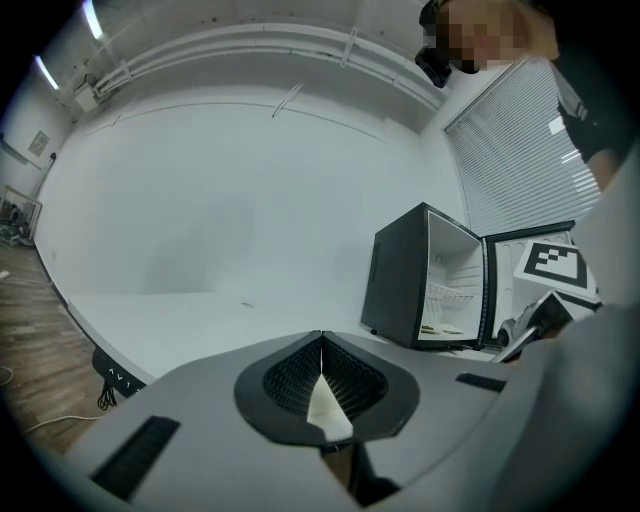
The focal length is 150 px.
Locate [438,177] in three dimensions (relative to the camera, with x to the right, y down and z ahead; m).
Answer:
(0.933, -0.622, 0.926)

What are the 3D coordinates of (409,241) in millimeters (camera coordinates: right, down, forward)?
(315, -53, 483)

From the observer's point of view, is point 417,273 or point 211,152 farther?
point 211,152

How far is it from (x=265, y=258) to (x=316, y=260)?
0.246m

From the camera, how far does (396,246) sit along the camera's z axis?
55.9 cm

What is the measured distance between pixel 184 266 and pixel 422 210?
106.0cm

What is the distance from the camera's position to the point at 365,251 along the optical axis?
79.0 cm

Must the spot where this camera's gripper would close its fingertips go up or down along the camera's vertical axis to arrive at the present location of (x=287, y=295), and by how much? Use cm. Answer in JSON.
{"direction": "down", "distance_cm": 12.8}

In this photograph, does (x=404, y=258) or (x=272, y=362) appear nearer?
(x=272, y=362)

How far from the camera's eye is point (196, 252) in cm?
63.6

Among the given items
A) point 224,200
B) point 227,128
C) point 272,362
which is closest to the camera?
point 272,362

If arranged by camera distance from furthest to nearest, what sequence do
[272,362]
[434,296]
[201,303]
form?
[434,296], [201,303], [272,362]

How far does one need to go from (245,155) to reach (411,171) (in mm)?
1222

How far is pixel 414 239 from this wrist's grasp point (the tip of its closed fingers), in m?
0.482

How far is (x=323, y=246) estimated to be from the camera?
29.89 inches

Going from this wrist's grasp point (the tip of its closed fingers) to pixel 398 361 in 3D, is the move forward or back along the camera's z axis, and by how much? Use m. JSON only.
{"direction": "back", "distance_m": 0.050}

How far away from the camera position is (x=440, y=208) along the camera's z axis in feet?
2.892

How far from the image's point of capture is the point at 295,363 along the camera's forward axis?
0.075m

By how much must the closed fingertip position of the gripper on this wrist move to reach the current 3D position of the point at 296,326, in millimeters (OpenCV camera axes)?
(-84, 179, 361)

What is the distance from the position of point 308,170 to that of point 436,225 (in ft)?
2.433

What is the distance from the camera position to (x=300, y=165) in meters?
0.839

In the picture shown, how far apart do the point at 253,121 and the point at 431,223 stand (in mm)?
1339

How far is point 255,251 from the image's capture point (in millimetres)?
694

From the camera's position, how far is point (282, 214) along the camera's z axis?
75.6 centimetres

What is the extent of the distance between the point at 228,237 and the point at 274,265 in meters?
0.276

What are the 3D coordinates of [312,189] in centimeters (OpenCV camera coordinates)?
(-4.0, -38.2, 81.7)

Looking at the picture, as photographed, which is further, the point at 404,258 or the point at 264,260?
the point at 264,260
